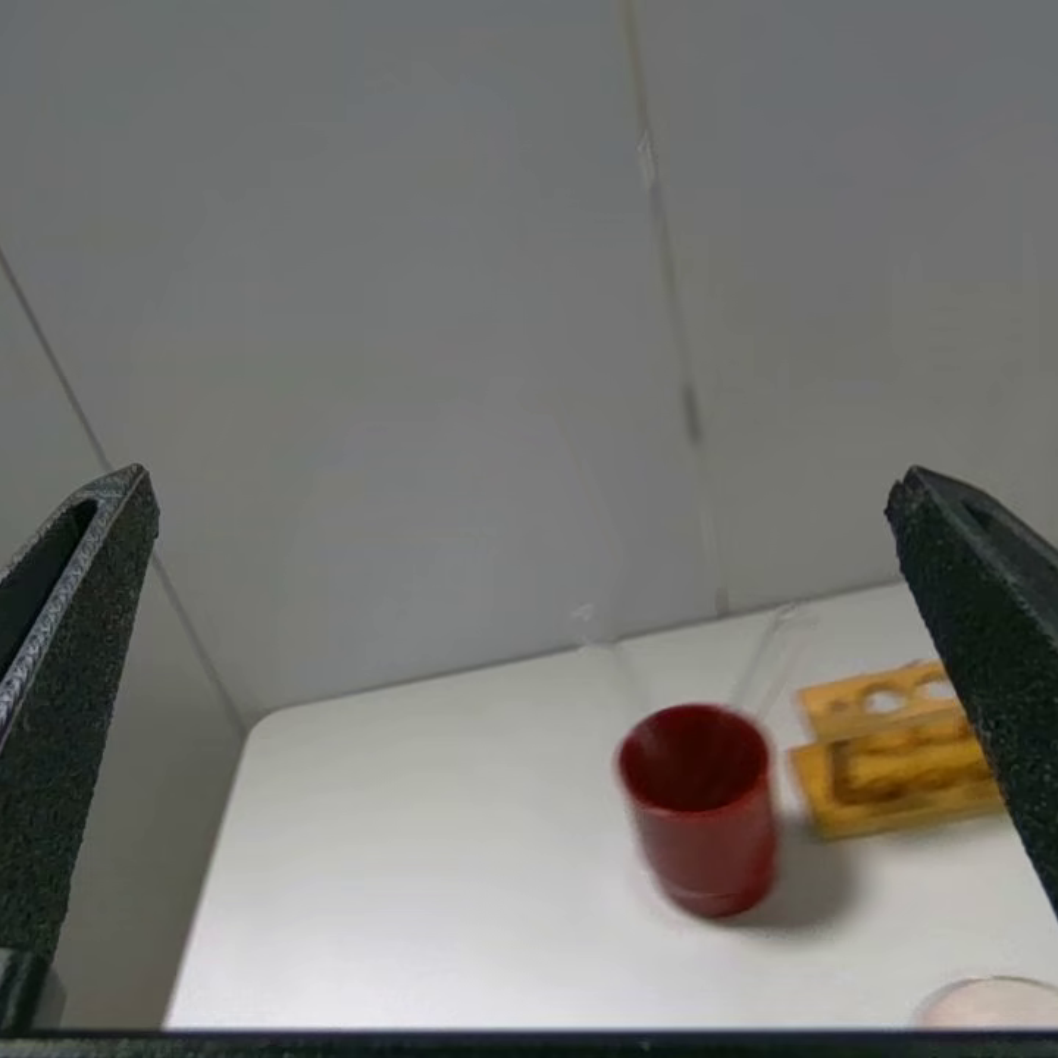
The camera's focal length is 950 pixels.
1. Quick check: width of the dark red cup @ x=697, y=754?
Roughly 7.3 cm.
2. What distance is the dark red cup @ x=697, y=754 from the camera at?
Roughly 53.7 cm.
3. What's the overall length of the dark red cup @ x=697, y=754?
Roughly 11.1 cm.
